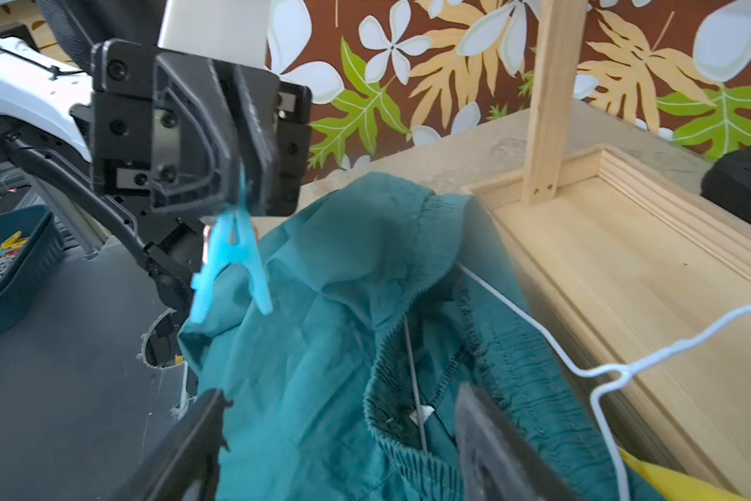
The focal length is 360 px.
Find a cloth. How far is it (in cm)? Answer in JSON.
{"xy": [324, 457], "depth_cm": 21.0}
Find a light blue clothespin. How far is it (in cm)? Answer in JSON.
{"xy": [232, 223], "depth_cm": 12.5}
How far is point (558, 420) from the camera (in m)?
0.20
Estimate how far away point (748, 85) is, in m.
0.49
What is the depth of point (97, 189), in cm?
16.1
